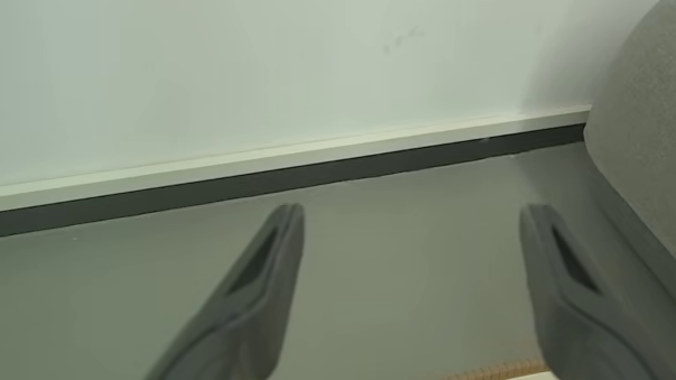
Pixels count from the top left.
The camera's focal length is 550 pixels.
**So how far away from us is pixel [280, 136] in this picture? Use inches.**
26.1in from the camera.

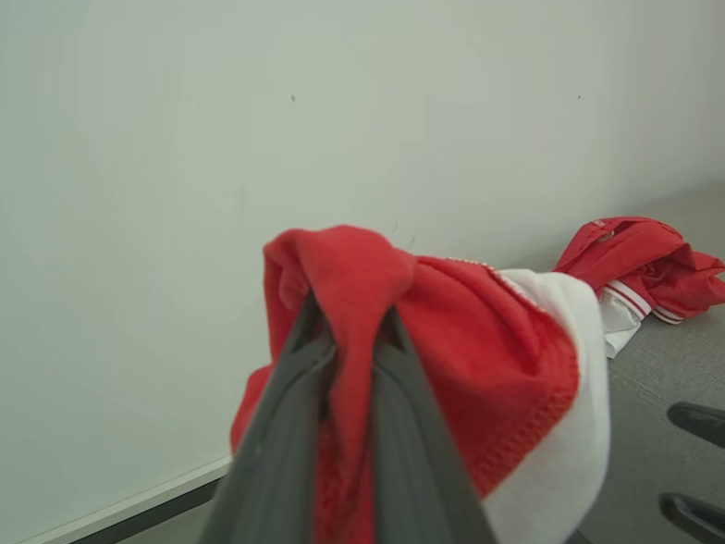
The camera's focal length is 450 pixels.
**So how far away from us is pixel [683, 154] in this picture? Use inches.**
42.8in from the camera.

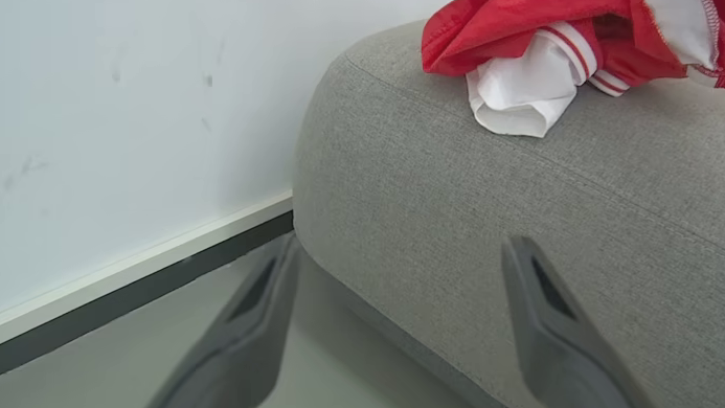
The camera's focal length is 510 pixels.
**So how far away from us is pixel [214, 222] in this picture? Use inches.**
24.8in from the camera.

